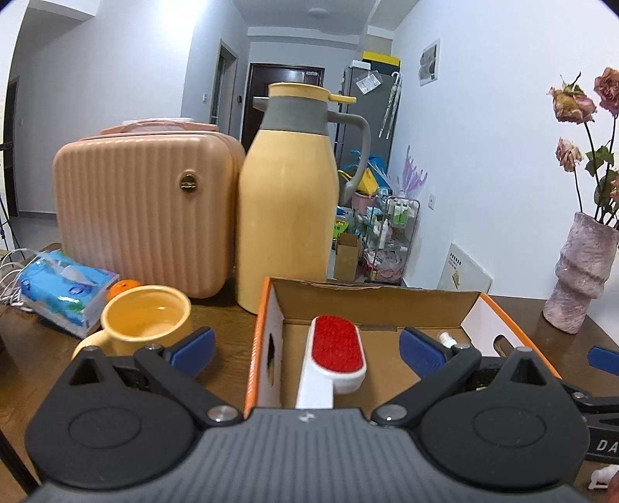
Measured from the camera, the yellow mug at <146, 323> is 291 millimeters away.
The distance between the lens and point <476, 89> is 1141 millimeters.
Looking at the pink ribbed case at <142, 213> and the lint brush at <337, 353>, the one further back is the pink ribbed case.
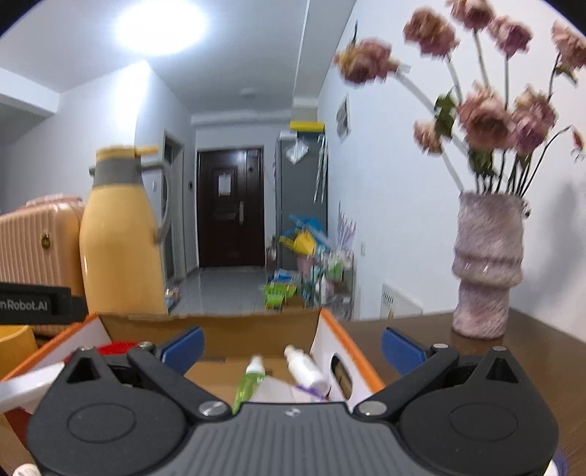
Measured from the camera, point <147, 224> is 362 millimeters away.
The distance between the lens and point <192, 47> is 1985 millimeters.
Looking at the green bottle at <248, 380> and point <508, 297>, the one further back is point <508, 297>.
